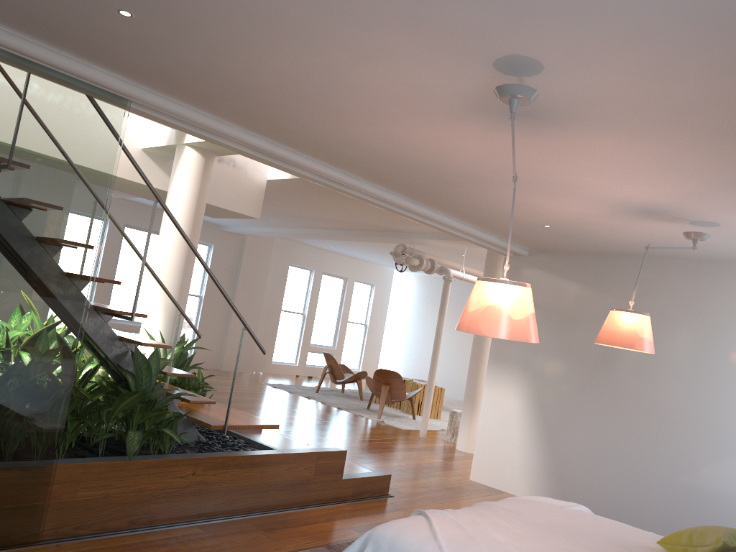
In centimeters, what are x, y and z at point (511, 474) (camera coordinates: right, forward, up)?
(136, 606, -189)

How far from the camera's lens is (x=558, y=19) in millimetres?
1918

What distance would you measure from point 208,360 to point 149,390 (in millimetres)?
8591

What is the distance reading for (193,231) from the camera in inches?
211

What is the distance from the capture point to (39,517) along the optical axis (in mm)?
3136

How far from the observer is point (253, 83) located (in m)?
2.93

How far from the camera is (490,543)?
2.54 metres

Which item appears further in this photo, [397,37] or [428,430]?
[428,430]

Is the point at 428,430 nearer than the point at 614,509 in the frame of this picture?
No

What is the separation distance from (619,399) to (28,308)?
4.63 m

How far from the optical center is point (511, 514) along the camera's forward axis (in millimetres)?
3041

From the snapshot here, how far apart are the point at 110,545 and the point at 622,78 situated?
3229 mm

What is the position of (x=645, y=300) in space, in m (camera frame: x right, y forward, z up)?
(2.40, 5.52, -0.21)

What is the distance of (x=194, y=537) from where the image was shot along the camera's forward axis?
3.59 meters

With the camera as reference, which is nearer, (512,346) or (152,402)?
(152,402)

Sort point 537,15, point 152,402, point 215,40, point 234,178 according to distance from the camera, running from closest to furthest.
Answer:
point 537,15 → point 215,40 → point 152,402 → point 234,178

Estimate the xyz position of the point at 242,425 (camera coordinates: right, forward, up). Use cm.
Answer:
(-85, 433, -101)

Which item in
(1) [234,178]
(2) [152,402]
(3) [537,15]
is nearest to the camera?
(3) [537,15]

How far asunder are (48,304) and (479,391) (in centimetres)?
580

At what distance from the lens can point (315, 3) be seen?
2.08 m

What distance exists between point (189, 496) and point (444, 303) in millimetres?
5212

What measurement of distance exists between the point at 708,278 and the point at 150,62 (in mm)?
4543

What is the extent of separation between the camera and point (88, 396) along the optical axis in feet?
11.8
